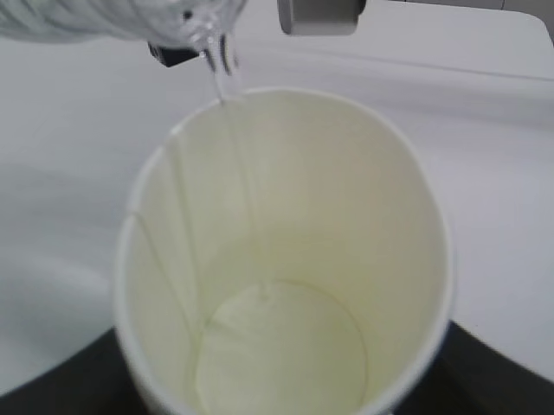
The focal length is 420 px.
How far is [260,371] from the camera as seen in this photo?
14.8cm

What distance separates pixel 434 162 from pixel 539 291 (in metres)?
0.10

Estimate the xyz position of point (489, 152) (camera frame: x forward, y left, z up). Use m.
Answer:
(0.276, -0.137, 0.026)

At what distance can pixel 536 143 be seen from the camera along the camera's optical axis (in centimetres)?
28.1

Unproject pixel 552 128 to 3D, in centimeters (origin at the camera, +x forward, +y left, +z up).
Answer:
(29.3, -18.8, 4.4)

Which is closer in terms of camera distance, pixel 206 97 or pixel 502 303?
pixel 502 303

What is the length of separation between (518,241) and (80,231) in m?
0.23

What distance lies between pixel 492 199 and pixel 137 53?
0.33m

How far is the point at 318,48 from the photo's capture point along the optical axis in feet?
1.30

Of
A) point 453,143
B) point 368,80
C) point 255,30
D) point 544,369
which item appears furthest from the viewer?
point 255,30

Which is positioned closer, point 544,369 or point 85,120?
point 544,369

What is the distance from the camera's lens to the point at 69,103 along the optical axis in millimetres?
338

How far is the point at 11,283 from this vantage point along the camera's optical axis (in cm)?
21.3

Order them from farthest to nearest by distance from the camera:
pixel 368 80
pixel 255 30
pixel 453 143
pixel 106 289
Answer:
1. pixel 255 30
2. pixel 368 80
3. pixel 453 143
4. pixel 106 289

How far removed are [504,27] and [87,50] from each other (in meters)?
0.40

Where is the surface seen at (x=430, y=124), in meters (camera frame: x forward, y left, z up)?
(0.301, -0.108, 0.049)

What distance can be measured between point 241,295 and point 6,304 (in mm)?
121

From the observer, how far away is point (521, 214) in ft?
0.77

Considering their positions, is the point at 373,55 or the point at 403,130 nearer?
the point at 403,130

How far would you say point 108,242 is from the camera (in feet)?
0.76

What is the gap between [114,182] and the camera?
26.6 cm

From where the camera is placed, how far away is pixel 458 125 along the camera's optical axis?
0.30 meters

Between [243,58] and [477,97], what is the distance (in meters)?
0.20
